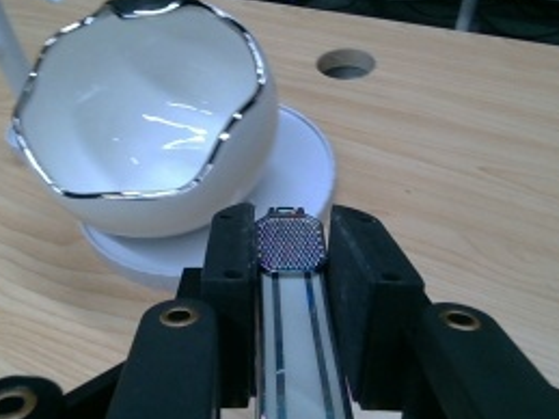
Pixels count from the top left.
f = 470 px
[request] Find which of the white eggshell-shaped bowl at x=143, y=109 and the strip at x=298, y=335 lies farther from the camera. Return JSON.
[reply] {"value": "white eggshell-shaped bowl"}
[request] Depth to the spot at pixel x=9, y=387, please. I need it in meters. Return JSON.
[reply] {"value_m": 0.058}
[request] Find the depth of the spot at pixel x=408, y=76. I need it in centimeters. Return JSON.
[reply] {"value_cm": 38.5}
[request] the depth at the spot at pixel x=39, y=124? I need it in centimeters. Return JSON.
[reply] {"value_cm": 24.8}
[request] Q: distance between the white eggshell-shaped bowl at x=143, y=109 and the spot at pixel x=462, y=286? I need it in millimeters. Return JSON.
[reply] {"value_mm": 218}
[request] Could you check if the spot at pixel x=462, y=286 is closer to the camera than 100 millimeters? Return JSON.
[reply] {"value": false}
